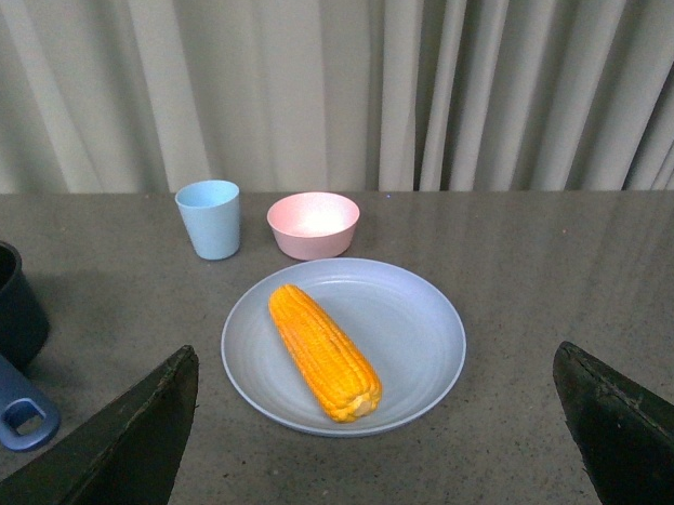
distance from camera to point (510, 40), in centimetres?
Approx. 59.8 centimetres.
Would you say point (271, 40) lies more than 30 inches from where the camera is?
No.
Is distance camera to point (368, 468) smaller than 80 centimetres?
Yes.
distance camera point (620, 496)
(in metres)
Approx. 0.079 metres.
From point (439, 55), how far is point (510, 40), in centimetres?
Approx. 10.1 centimetres.
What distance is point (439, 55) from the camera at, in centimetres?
Approx. 59.7 centimetres.
